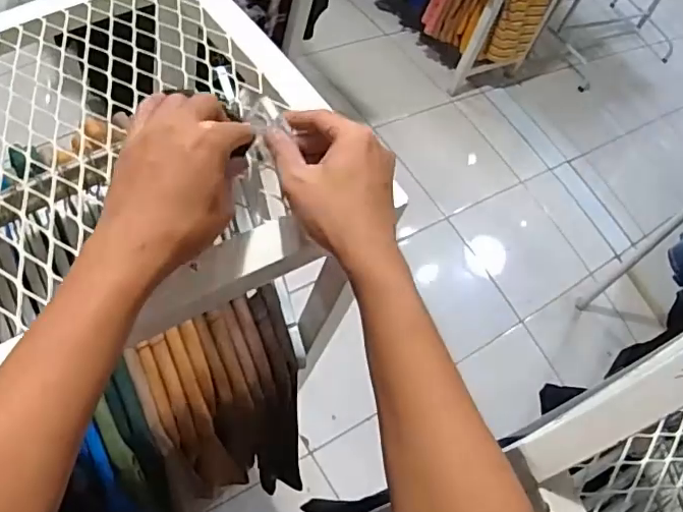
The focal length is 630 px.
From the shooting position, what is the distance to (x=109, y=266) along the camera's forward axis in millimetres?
330

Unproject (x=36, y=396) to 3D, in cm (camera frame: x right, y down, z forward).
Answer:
(-15.2, 6.8, 28.2)

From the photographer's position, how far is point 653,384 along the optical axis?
14.70 inches

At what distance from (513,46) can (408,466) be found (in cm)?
216.3

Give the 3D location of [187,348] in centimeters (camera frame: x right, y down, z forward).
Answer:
(-16.3, 9.7, 64.5)

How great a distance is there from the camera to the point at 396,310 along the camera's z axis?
38.9cm

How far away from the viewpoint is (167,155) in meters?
0.368

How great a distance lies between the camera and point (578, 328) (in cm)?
192.7

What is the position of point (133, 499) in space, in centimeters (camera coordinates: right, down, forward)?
(-23.8, 28.1, 66.0)

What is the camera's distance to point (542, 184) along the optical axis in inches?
88.93

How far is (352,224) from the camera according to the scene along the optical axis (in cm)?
40.7

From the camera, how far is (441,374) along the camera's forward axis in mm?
378

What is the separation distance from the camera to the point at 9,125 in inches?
18.97
